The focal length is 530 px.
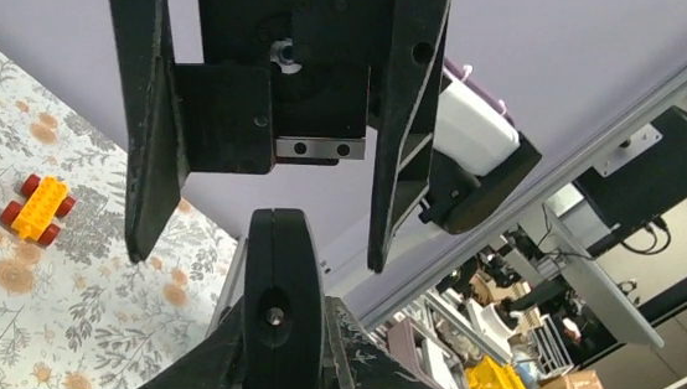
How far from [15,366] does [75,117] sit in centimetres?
47.4

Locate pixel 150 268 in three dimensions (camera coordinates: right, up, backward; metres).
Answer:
(-0.269, -0.102, -0.719)

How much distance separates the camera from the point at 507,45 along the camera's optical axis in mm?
841

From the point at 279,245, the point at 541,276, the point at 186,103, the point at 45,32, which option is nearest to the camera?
the point at 279,245

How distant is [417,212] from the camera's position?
0.584 meters

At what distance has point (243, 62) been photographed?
0.244 metres

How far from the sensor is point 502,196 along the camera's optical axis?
0.564 metres

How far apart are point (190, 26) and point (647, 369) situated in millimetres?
4811

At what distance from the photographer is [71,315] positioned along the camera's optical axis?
562mm

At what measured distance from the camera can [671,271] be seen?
442.0cm

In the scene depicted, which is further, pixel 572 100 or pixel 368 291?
pixel 368 291

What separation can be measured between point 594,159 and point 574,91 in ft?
0.374

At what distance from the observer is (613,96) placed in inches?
34.43

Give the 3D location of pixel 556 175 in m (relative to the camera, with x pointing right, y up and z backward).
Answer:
(0.340, 0.029, -0.889)

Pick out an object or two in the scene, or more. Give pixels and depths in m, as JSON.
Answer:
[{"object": "car", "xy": [37, 207], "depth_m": 0.598}, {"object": "remote", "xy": [280, 321], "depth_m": 0.089}]

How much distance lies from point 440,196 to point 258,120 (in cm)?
36.0

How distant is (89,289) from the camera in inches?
23.86

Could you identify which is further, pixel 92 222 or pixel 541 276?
pixel 541 276
